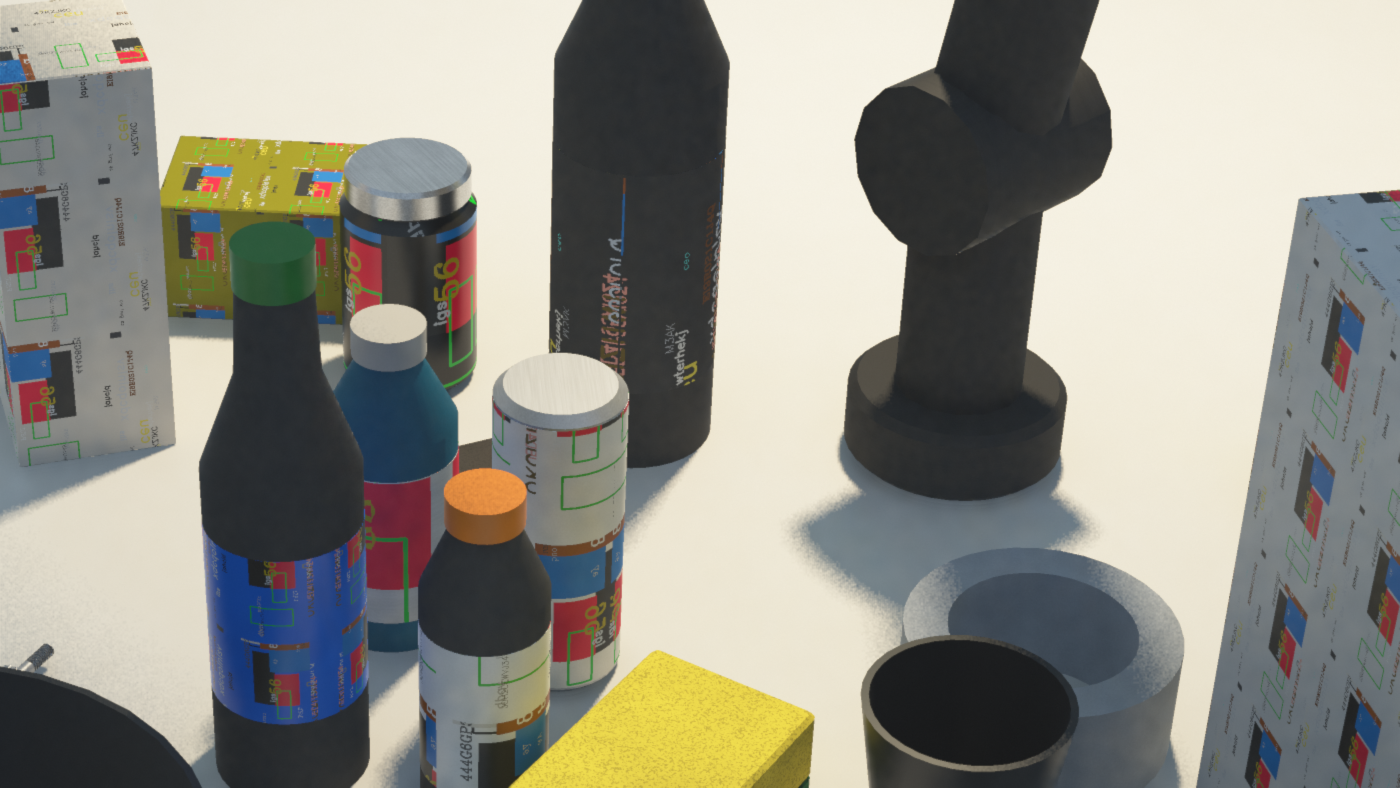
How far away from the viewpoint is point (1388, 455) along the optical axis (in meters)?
0.88

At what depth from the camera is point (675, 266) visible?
1268mm

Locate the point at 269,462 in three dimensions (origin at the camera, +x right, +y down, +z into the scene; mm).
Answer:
(-154, 24, 1036)

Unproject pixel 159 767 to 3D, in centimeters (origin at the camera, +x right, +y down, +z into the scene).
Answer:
(-19.9, 13.8, 107.0)

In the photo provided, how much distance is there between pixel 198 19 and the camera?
66.81 inches

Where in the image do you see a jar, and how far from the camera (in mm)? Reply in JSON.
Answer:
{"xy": [413, 245], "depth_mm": 1310}

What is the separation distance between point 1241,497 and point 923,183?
0.720ft

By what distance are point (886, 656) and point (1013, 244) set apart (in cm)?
25.8

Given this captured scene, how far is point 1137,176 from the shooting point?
158.1cm

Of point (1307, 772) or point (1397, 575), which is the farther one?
point (1307, 772)

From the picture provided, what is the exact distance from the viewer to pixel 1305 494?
943 mm

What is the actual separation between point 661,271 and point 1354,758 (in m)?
0.44

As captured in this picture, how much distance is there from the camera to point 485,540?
3.432 ft

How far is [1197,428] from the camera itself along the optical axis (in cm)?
136.9

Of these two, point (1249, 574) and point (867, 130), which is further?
point (867, 130)

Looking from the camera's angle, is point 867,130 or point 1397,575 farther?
point 867,130

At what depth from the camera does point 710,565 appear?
4.130 ft

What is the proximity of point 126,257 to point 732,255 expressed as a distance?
350 millimetres
